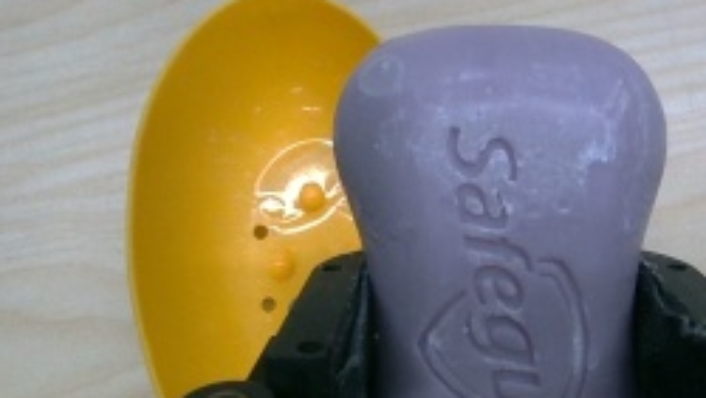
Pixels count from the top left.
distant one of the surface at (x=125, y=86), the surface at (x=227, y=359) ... the surface at (x=125, y=86)
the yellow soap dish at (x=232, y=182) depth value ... 0.173 m
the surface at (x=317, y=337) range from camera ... 0.069 m
